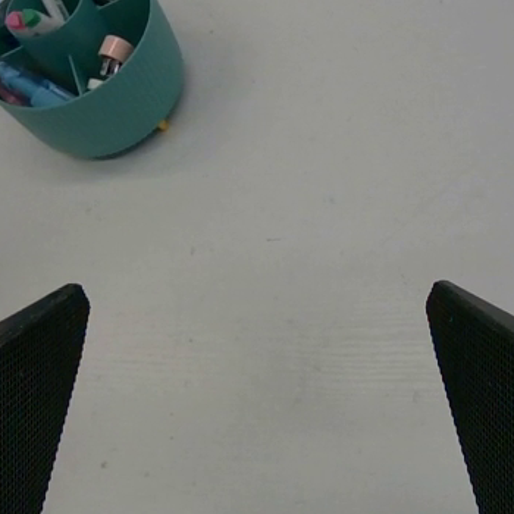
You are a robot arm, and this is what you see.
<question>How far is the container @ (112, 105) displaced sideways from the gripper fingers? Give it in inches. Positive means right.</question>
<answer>-4.3</answer>
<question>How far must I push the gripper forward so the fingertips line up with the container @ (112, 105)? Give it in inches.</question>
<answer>9.8</answer>
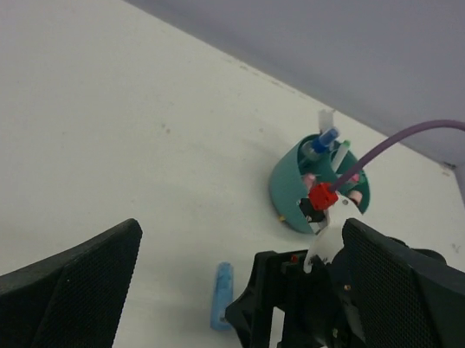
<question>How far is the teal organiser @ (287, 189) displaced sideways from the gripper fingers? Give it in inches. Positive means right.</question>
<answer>+2.2</answer>
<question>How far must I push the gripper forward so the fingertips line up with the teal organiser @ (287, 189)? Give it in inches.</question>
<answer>9.9</answer>
